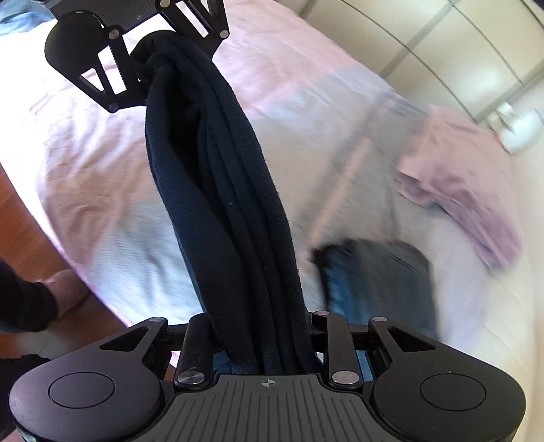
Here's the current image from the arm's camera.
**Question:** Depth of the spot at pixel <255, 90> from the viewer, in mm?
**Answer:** 577 millimetres.

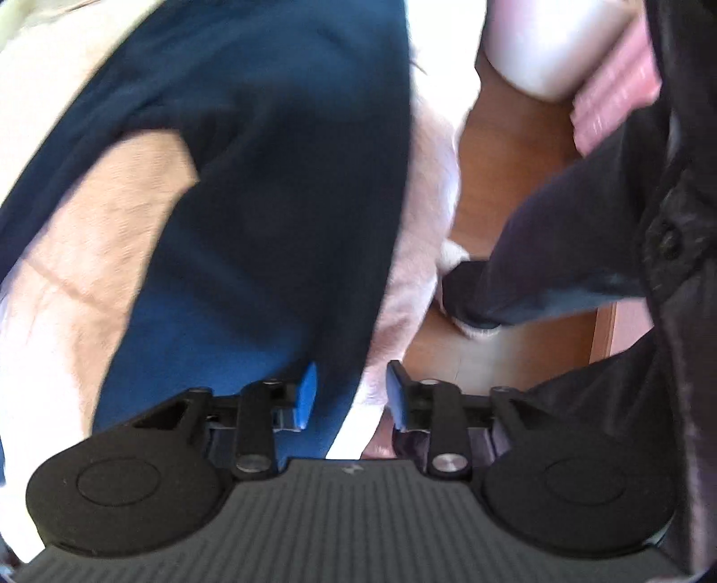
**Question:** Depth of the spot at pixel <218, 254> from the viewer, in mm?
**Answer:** 196 millimetres.

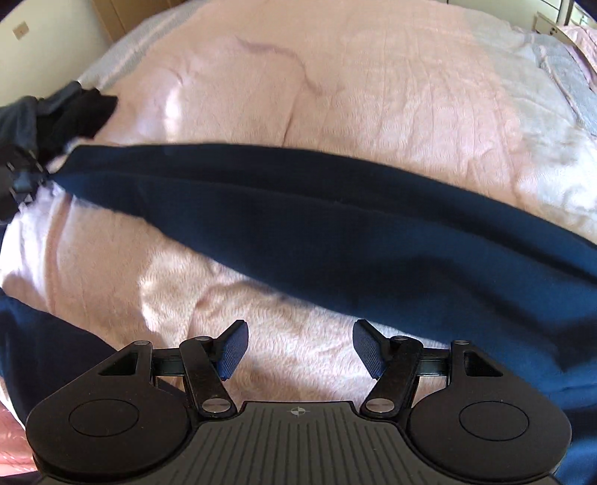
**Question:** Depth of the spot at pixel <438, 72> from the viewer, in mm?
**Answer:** 315 millimetres.

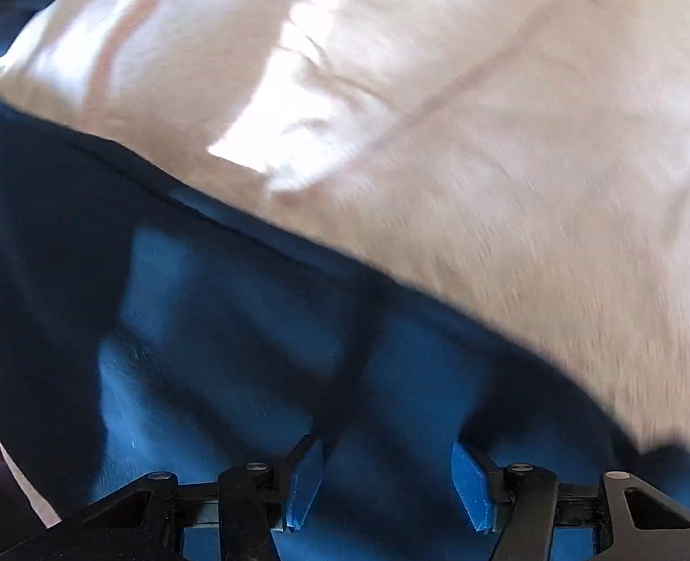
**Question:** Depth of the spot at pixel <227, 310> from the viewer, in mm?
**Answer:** 158 millimetres.

